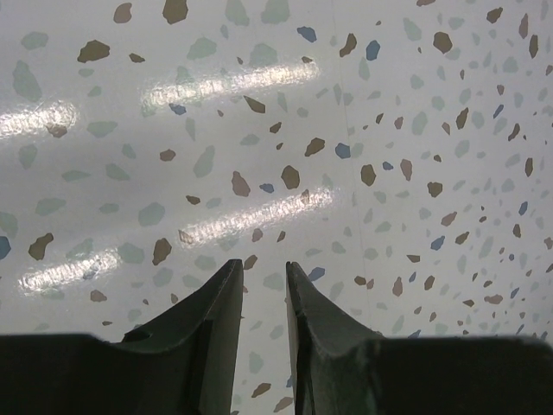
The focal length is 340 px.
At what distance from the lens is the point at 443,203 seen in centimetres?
32.5

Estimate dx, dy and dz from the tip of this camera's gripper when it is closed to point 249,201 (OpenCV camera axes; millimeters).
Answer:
(-17, -31, 107)

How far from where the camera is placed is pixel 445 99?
0.980 ft

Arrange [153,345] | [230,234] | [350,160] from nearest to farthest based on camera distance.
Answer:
[153,345] < [230,234] < [350,160]

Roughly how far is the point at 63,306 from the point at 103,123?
0.126 meters

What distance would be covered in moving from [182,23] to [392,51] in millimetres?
163

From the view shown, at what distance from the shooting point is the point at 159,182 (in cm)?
23.0

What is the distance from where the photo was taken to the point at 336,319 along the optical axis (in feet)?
0.270

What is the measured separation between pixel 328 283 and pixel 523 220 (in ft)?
0.806

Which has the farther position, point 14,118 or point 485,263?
point 485,263

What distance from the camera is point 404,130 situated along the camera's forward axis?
291 mm

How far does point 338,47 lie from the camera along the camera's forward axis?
0.831 ft

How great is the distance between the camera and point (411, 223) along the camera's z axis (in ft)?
1.038

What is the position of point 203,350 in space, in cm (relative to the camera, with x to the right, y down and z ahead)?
(-1.7, 3.1, 7.3)

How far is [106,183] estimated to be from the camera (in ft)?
0.718

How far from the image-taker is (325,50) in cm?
25.0

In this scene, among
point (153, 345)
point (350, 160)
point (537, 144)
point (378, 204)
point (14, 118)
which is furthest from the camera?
point (537, 144)

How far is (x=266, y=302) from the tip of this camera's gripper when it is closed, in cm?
14.2

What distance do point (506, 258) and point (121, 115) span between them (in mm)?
408

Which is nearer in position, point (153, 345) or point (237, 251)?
point (153, 345)

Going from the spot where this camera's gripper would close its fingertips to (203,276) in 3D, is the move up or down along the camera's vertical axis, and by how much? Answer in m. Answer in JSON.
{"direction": "down", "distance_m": 0.026}

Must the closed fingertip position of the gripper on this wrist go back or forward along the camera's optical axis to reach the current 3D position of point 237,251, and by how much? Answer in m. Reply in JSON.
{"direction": "forward", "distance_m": 0.113}

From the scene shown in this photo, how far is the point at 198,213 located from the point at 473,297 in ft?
1.037

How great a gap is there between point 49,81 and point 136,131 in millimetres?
54

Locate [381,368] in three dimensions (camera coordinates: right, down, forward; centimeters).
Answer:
(0.9, 1.5, 3.2)

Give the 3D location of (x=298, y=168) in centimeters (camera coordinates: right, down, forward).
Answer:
(1.3, -3.3, 26.4)
